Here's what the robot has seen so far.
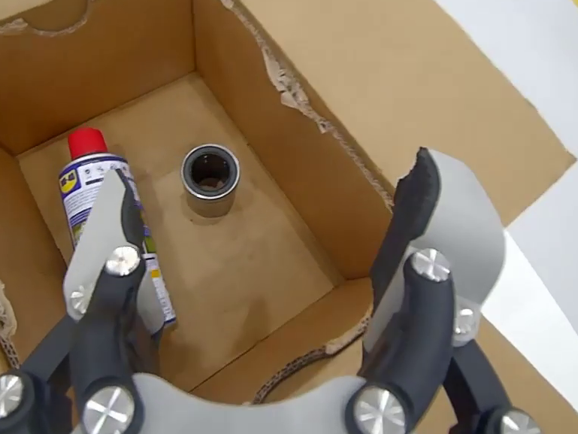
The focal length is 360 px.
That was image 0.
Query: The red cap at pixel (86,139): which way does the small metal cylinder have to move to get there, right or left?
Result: left
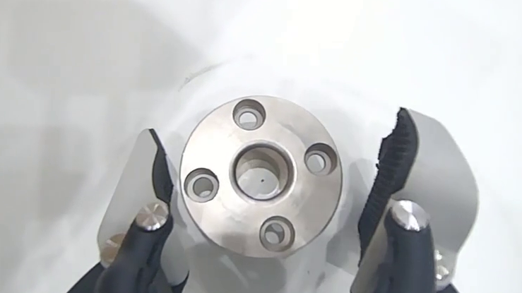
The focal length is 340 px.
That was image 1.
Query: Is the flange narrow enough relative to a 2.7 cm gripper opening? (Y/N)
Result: N.
